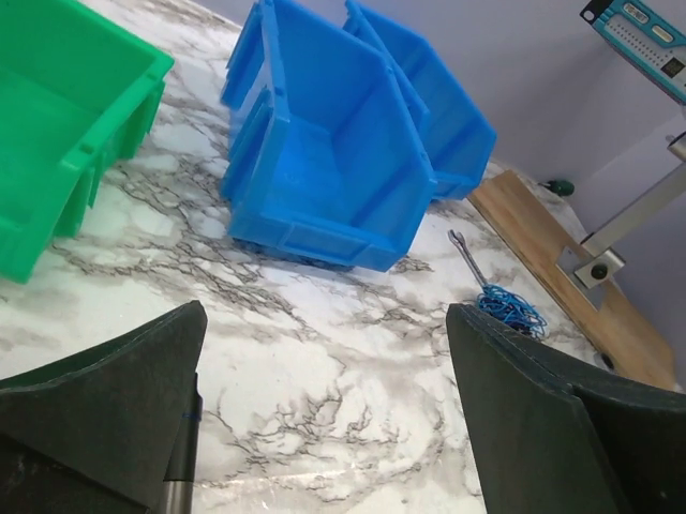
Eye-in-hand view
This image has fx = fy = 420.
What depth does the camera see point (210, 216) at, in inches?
13.5 inches or so.
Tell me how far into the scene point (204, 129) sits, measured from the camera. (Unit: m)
Close to 0.399 metres.
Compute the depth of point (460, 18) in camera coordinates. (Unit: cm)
Roughly 60.5 centimetres.
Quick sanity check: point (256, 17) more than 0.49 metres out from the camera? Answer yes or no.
no
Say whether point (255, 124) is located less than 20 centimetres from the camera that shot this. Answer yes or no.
no
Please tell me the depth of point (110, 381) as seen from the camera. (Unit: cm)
I'd say 8.7 centimetres.
